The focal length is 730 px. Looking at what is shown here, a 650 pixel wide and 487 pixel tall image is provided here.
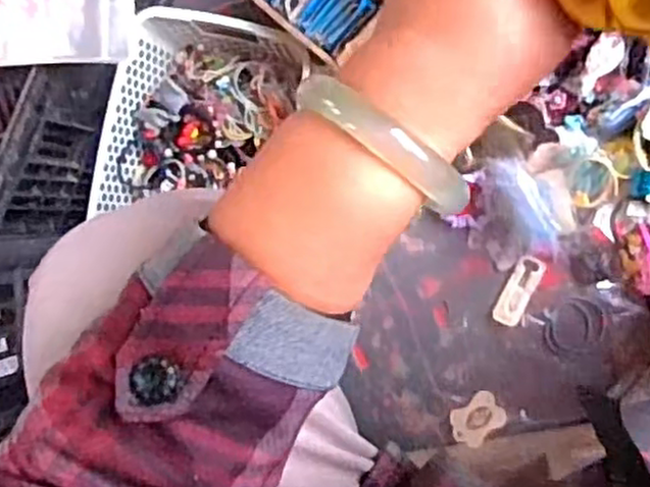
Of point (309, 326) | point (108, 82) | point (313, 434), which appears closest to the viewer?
point (309, 326)

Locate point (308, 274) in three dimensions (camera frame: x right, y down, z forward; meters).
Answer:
(-0.006, 0.011, 0.264)

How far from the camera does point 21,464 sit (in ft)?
0.909

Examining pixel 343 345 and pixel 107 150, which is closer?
pixel 343 345

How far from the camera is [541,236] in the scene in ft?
2.298

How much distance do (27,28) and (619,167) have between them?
22.63 inches

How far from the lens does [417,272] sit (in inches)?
31.22

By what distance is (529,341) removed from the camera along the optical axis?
77.0cm

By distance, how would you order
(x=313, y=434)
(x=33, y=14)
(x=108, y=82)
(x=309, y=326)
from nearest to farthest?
(x=309, y=326), (x=313, y=434), (x=33, y=14), (x=108, y=82)

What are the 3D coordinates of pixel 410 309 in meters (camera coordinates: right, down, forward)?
(0.094, 0.072, 0.800)

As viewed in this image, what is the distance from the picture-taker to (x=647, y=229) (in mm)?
731

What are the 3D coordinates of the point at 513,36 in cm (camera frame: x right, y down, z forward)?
(6.4, -7.0, 24.5)

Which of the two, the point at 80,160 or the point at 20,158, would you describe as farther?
the point at 80,160

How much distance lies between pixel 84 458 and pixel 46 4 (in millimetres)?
530

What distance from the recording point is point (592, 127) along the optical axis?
72.3 centimetres

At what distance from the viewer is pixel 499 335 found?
0.779m

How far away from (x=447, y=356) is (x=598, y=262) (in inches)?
7.33

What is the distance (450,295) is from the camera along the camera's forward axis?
789mm

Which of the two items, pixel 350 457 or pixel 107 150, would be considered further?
pixel 107 150

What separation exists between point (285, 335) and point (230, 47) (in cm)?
58.0

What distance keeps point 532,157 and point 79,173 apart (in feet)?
1.562

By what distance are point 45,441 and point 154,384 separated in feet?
0.169

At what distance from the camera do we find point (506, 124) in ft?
2.389
